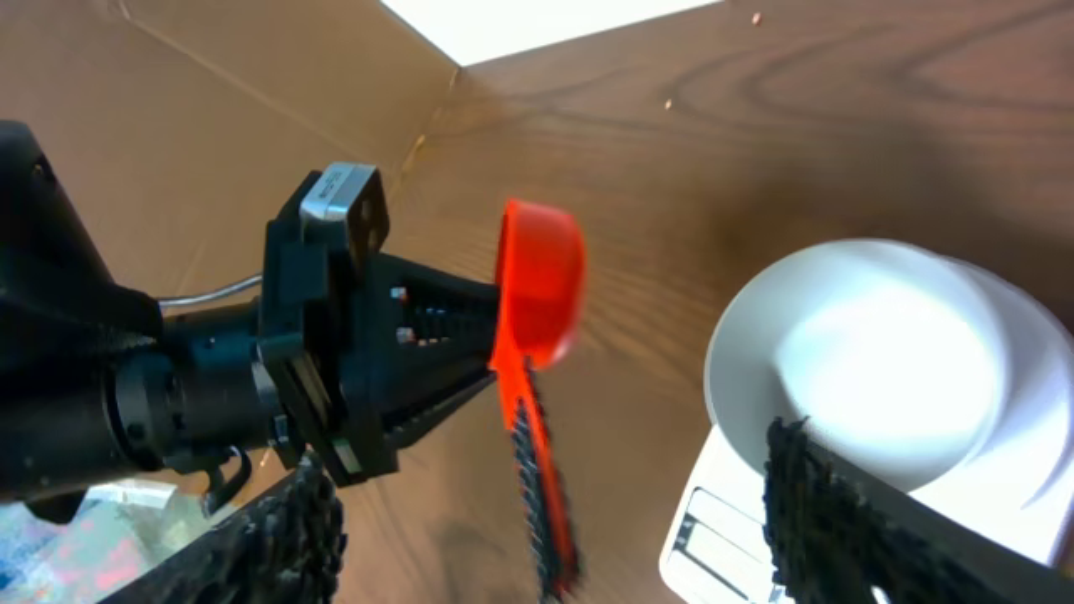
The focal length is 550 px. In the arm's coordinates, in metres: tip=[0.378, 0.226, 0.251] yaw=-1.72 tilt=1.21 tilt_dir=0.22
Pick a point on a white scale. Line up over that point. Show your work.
White scale: at (1004, 494)
Spot straight below the gripper: below the picture
Error right in the picture ~ 0.053 m
Error up in the picture ~ 0.038 m
Picture right, in the arm's axes = (cos(yaw), sin(yaw)) = (cos(-1.72), sin(-1.72)) = (-0.149, -0.989)
Picture up, in the arm's axes = (-sin(yaw), cos(yaw)) = (0.989, -0.149)
Move = error right * picture right + error up * picture up = 0.053 * (-0.149, -0.989) + 0.038 * (0.989, -0.149) = (0.030, -0.058) m
Target = tip + move = (0.378, 0.226) + (0.030, -0.058) = (0.408, 0.168) m
Length of the move = sqrt(0.030**2 + (-0.058)**2) = 0.065 m
Lined up before the move (within 0.02 m)? 0.065 >= 0.02, so no
